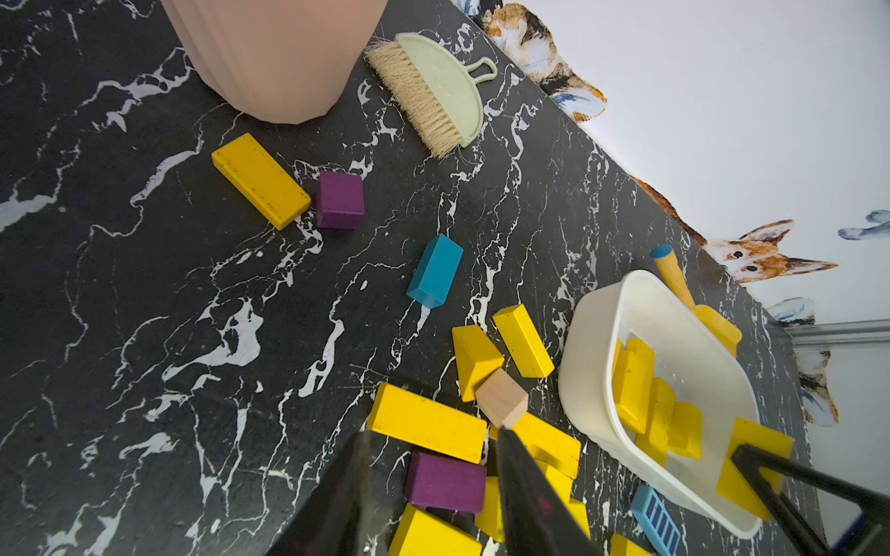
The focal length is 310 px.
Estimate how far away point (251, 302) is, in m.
0.204
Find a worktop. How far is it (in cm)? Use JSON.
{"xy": [144, 338], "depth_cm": 17.5}
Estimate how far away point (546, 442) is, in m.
0.266
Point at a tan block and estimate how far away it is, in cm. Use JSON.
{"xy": [500, 401], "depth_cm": 23.3}
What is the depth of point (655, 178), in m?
0.495
